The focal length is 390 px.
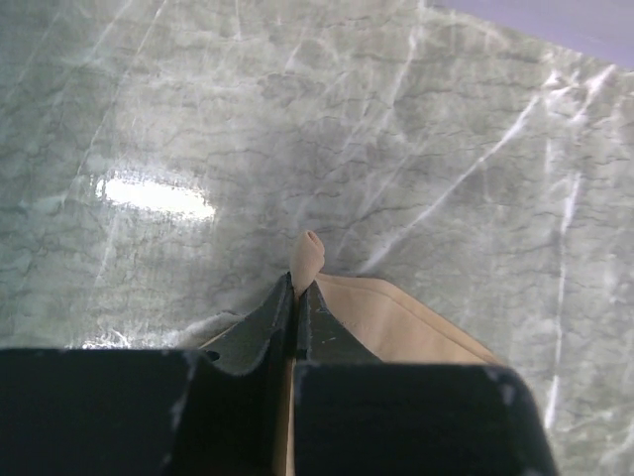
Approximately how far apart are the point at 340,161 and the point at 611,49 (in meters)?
0.153

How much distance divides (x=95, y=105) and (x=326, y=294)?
124 mm

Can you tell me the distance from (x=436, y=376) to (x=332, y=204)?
14.7cm

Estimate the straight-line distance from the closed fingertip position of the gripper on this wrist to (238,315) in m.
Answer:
0.041

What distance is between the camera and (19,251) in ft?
0.506

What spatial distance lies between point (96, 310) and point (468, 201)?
176mm

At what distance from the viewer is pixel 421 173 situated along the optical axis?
0.183 meters

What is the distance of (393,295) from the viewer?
0.608 feet

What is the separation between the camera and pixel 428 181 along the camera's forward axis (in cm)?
18.4

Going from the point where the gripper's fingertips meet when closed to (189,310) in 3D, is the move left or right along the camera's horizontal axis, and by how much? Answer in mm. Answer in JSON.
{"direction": "left", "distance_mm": 49}

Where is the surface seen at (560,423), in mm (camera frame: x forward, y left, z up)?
(215, -137, -103)

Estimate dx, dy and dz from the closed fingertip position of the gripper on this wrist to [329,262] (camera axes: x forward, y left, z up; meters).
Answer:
(0.029, -0.012, 0.008)

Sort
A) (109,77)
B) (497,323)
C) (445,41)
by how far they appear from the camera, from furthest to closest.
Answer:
(497,323), (445,41), (109,77)

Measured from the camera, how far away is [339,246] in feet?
0.588

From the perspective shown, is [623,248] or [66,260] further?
[623,248]

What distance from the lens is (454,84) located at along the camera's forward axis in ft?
0.595

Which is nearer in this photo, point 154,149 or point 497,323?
point 154,149

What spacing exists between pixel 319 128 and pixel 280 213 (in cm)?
4.1

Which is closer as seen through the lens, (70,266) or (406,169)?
(70,266)

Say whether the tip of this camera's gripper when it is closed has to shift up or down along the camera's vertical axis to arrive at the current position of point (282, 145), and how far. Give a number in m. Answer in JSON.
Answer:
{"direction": "up", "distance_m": 0.059}

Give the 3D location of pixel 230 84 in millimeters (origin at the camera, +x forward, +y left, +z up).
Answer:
(162, 36, 65)

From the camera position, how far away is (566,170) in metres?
0.198

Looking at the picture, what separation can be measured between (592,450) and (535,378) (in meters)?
0.063

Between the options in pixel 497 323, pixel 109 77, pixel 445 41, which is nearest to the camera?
pixel 109 77

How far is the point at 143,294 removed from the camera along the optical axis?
0.541 ft

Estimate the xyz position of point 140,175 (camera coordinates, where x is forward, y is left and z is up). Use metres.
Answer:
(0.160, 0.073, 0.027)

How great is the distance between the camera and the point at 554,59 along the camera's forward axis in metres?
0.190
